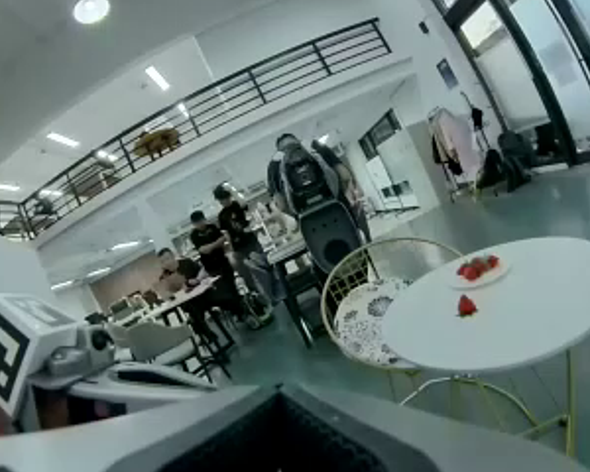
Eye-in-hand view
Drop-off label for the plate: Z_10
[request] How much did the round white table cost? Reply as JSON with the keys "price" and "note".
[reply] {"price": null, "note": "The photo doesn't show what the table cost, so I can't tell."}
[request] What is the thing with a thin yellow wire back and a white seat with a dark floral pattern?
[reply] It is a chair.
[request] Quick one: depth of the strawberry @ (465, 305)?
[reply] 1.7 feet.
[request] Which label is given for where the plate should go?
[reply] Z_10
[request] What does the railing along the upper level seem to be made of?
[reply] Dark-painted metal
